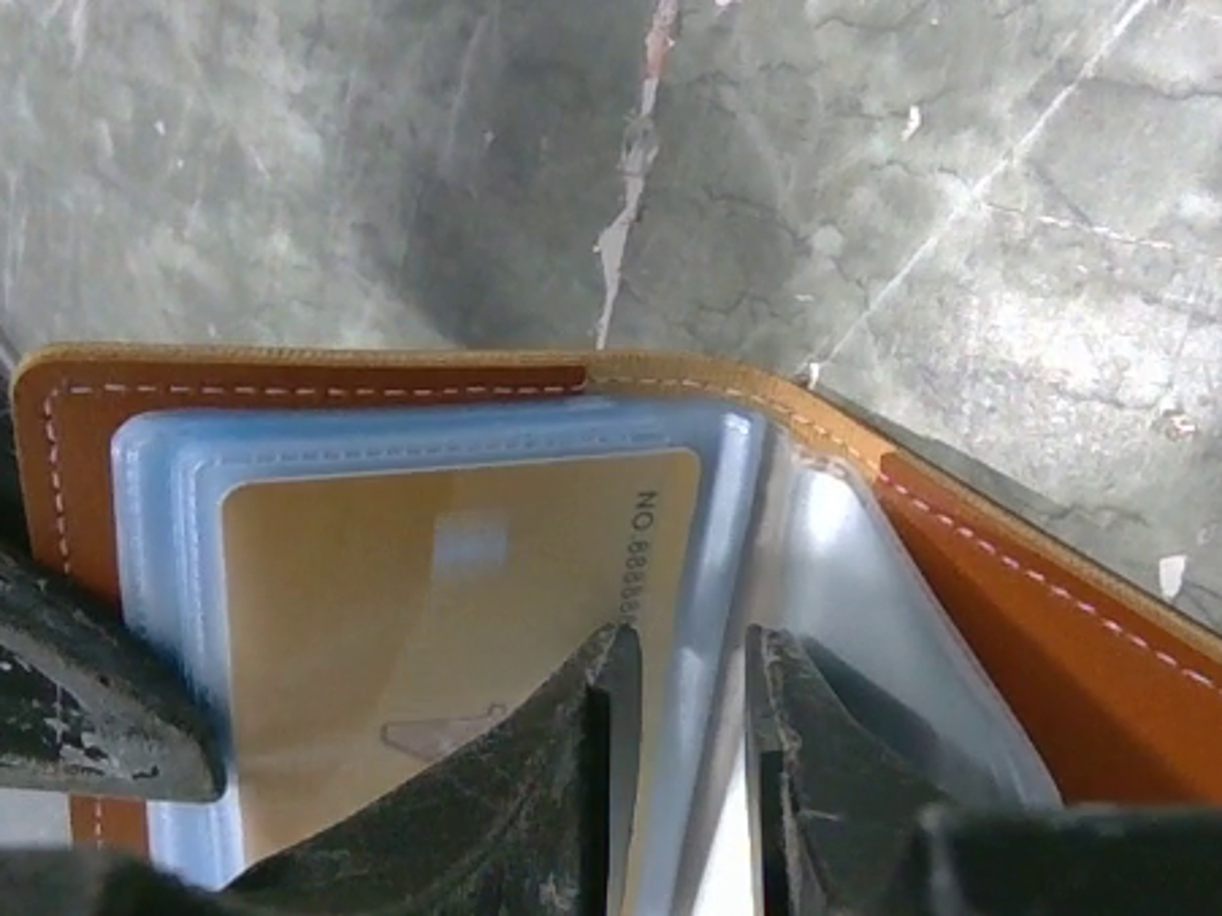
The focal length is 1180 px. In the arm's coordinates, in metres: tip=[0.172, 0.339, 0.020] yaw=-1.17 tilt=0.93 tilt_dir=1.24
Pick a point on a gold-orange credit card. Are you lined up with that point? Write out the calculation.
Gold-orange credit card: pixel (424, 584)
Where the gripper would land if it went straight down: (714, 647)
Gap right in the picture ≈ -0.012 m
Gap up in the picture ≈ 0.015 m
Picture right, in the arm's axes = (cos(yaw), sin(yaw)) = (cos(-1.17), sin(-1.17)) = (0.390, -0.921)
Picture up, in the arm's axes = (-sin(yaw), cos(yaw)) = (0.921, 0.390)
Move = gap right × picture right + gap up × picture up = -0.012 × (0.390, -0.921) + 0.015 × (0.921, 0.390) = (0.009, 0.017) m
Target = tip + move = (0.172, 0.339) + (0.009, 0.017) = (0.181, 0.356) m
Distance to move = √(0.009² + 0.017²) = 0.019 m
Lined up (within 0.02 m)? 0.019 < 0.02, so yes
